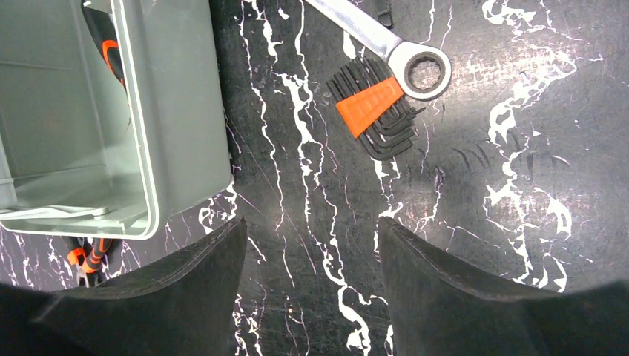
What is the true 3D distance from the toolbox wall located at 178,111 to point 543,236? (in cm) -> About 27.9 centimetres apart.
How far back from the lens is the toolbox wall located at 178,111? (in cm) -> Roughly 24.1 centimetres from the viewpoint.
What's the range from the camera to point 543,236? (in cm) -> I'd estimate 22.4 centimetres.
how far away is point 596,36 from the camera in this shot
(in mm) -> Looks like 192 millimetres.
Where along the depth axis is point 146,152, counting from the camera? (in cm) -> I'd say 21.0 centimetres.
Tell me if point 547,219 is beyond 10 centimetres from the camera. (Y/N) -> Y
